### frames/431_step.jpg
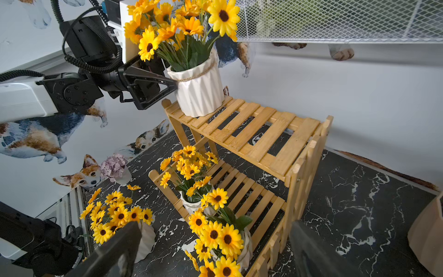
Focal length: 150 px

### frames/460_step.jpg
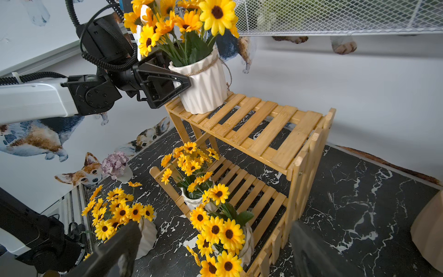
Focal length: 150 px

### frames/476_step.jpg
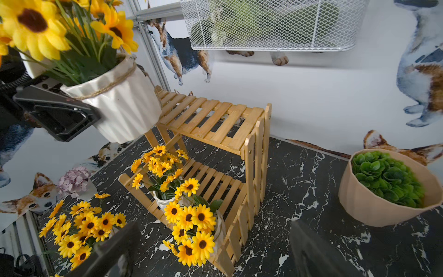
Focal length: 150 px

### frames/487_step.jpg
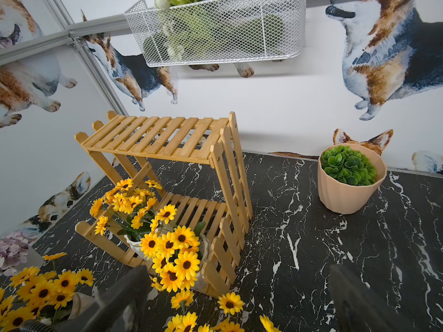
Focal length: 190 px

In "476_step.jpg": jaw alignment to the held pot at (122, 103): 0.11 meters to the left, 0.04 meters up
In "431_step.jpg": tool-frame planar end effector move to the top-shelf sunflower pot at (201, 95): 0.03 meters to the left, 0.03 meters up
